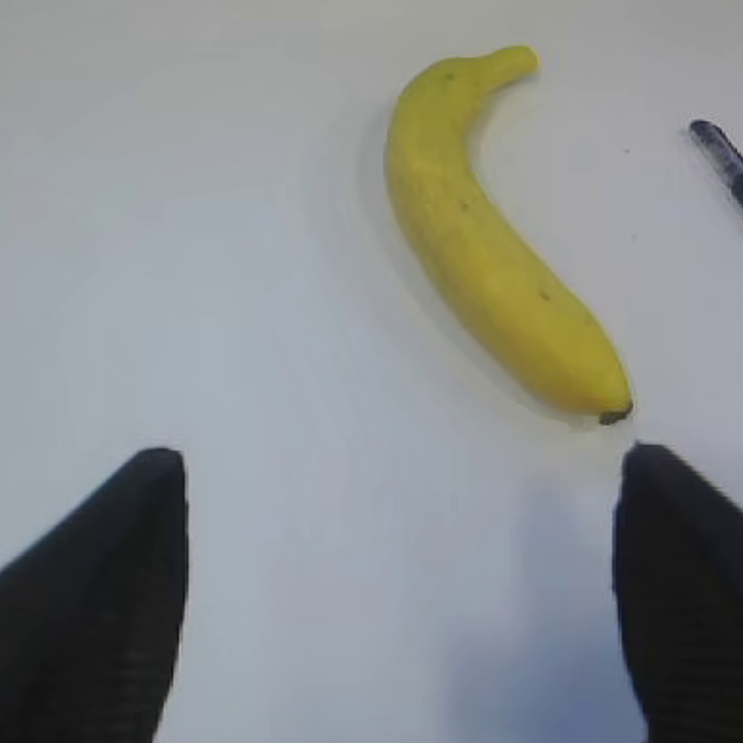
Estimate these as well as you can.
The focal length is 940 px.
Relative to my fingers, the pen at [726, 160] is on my right.
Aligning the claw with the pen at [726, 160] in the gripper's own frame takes 15 cm to the right and 4 cm down.
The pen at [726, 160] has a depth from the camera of 43 cm.
